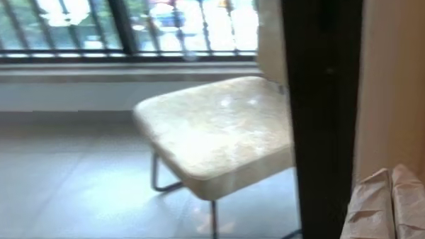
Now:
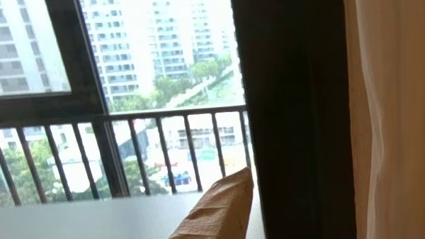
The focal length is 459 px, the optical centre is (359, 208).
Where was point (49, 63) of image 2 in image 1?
out of view
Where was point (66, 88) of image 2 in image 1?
out of view
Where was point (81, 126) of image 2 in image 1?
out of view
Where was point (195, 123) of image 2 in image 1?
out of view
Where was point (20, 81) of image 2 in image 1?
out of view
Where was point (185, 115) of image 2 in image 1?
out of view
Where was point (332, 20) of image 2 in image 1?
out of view
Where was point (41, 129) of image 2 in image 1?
out of view
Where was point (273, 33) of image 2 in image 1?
out of view
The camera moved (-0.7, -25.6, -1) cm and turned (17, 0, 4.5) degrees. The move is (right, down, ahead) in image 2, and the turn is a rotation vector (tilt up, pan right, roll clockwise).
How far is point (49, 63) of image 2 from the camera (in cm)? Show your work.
In image 1: out of view, so can't triangulate
Depth ≈ 195.8 cm
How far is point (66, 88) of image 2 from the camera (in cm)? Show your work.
In image 1: out of view, so can't triangulate
Depth ≈ 200.7 cm
